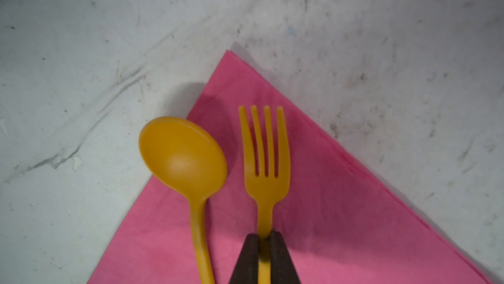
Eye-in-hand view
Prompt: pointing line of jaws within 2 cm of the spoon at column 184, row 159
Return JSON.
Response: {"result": false}

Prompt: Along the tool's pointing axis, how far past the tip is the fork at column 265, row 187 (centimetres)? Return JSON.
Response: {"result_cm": 0.8}

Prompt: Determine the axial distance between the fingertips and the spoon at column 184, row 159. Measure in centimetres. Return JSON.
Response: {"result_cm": 1.2}

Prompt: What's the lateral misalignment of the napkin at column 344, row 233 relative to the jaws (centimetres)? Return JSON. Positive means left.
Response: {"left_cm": -4.2}

